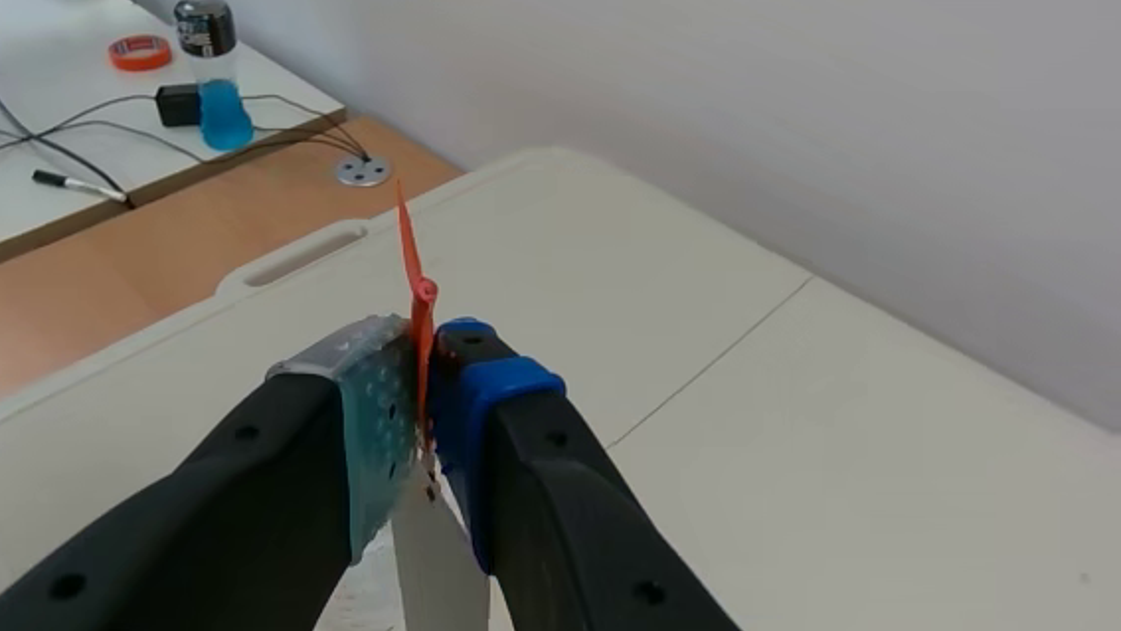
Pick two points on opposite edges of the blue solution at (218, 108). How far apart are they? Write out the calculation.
Real span ≈ 9.2 cm
Edges: (208, 82), (235, 148)
Span in the image = sqrt((235 - 208)^2 + (148 - 82)^2) = 71 px
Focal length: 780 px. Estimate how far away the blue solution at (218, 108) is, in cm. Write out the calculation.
Depth = focal length * real span / span in the image = 780 * 9.2 / 71 = 101.1 cm
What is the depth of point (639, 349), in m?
0.525
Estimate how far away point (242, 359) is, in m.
0.501
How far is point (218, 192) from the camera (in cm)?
101.6
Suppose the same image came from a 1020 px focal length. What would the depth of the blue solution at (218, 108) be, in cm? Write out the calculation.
Depth = focal length * real span / span in the image = 1020 * 9.2 / 71 = 132.2 cm
